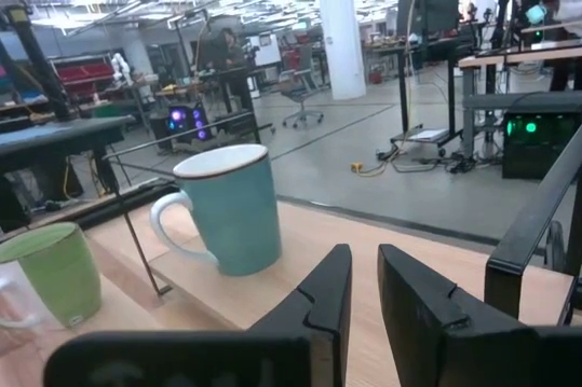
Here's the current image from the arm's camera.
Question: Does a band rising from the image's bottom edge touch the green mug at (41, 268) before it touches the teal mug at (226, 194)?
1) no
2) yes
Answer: 2

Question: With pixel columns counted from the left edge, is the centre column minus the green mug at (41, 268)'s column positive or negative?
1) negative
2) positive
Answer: 2

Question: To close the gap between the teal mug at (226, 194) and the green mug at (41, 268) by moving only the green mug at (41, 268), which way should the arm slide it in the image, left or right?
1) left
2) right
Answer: 2

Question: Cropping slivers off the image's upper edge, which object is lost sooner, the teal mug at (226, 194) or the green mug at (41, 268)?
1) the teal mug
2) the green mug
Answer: 1

